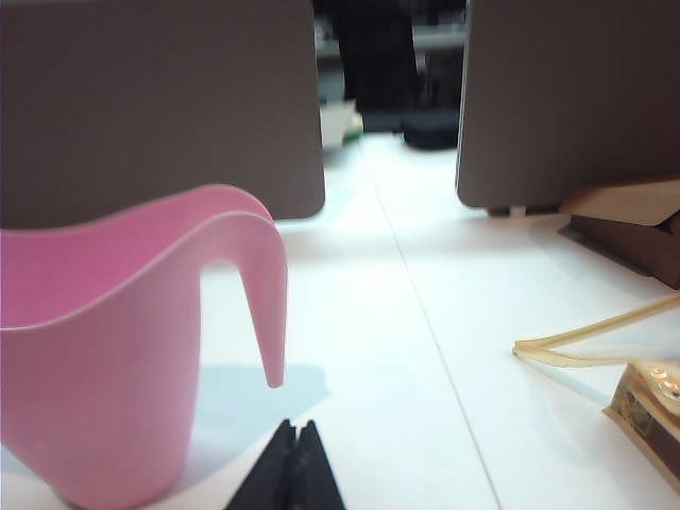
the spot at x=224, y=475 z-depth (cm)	36.8
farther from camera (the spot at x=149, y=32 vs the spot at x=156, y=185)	spot at x=156, y=185
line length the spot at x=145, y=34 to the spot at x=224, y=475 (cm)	49.3
